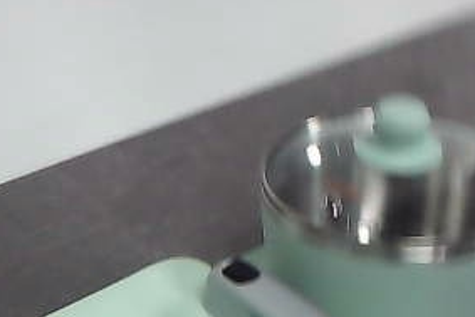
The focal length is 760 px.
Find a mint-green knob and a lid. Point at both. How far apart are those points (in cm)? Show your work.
Mint-green knob: pixel (403, 145), depth ≈ 43.2 cm
Lid: pixel (395, 181), depth ≈ 43.9 cm
Gap in the image plane ≈ 2.1 cm
Depth gap = 43.9 − 43.2 = 0.7 cm
Distance = √(gap in the image plane² + depth gap²) = √(2.1² + 0.7²) = 2.2 cm
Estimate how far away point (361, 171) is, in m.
0.449
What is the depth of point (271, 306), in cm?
38.9
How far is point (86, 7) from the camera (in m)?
0.742
